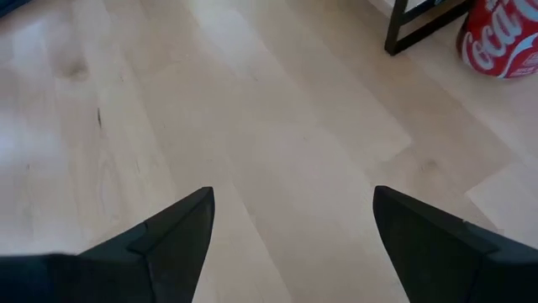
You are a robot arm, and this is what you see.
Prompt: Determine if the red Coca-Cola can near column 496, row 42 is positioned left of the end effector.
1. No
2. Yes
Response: 1.

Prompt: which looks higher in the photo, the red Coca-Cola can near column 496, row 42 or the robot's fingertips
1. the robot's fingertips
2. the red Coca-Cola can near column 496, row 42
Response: 2.

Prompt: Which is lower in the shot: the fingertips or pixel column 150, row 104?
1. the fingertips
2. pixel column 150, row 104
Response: 1.

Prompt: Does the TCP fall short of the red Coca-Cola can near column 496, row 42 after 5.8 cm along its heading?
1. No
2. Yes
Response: 2.

